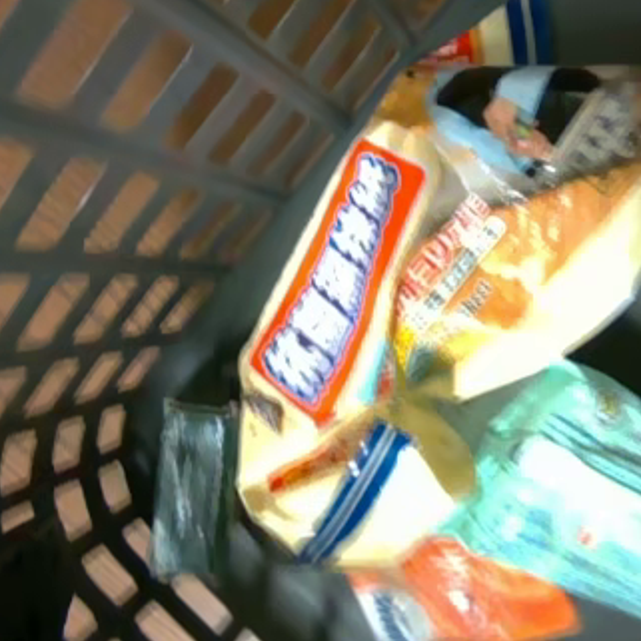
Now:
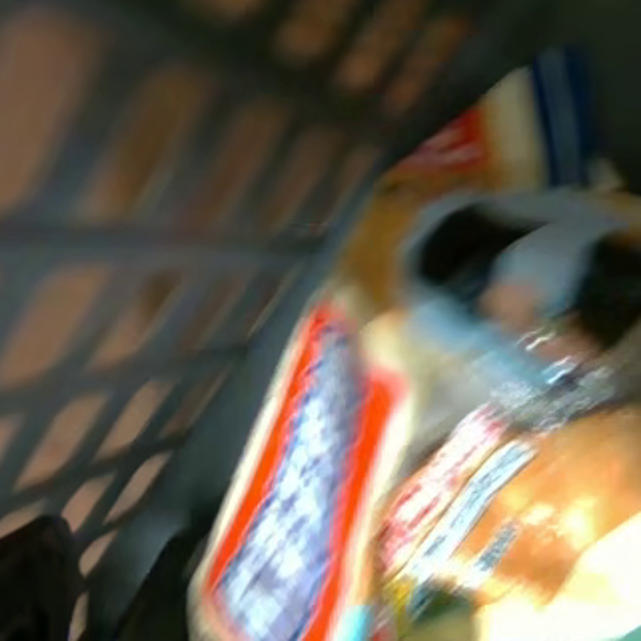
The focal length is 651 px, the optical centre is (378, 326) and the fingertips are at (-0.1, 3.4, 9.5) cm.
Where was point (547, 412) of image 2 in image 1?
[514, 193]
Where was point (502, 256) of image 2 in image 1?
[495, 87]
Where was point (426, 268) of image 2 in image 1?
[443, 101]
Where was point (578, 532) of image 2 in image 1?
[531, 280]
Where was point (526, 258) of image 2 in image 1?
[510, 87]
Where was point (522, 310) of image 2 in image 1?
[506, 121]
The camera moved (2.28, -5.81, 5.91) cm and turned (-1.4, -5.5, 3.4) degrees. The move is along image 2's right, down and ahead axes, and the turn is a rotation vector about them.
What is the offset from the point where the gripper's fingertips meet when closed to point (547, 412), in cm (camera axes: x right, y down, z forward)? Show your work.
Match in image 1: (514, 193)
Lens distortion: small
With the camera's turn undone = (514, 193) rotated by (1.4, 5.5, -3.4) degrees = (573, 163)
Disparity in y = 163 - 412 = -249 px
Pixels from centre = 163 - 326 = -163 px
Depth = (focal length × move down - pixels from centre × move ahead) / disparity = (651 × (-5.81) - (-163) × 5.91) / (-249) = (-3782.31 - (-963.33)) / (-249) = -2818.98 / (-249) = 11.3 cm
Right of the camera = (x - centre x) × depth / focal length = (547 - 378) × 11.3 / 651 = 2.9 cm
Down from the camera = (y - centre y) × depth / focal length = (412 - 326) × 11.3 / 651 = 1.5 cm
From the fingertips = (right, down, depth) - fingertips = (2.9, 1.5, 11.3) - (-0.1, 3.4, 9.5) = (3.0, -1.9, 1.8) cm
Would closing now pinch that exact spot? no
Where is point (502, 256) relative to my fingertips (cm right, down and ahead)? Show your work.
Match in image 1: (495, 87)
Lens distortion: small
With the camera's turn undone = (495, 87) rotated by (1.4, 5.5, -3.4) degrees = (547, 55)
Disparity in y = 55 - 256 = -201 px
Pixels from centre = 55 - 326 = -271 px
Depth = (focal length × move down - pixels from centre × move ahead) / disparity = (651 × (-5.81) - (-271) × 5.91) / (-201) = (-3782.31 - (-1601.61)) / (-201) = -2180.7 / (-201) = 10.8 cm
Right of the camera = (x - centre x) × depth / focal length = (502 - 378) × 10.8 / 651 = 2.1 cm
Down from the camera = (y - centre y) × depth / focal length = (256 - 326) × 10.8 / 651 = -1.2 cm
From the fingertips = (right, down, depth) - fingertips = (2.1, -1.2, 10.8) - (-0.1, 3.4, 9.5) = (2.2, -4.6, 1.3) cm
Would closing now pinch that exact spot? no
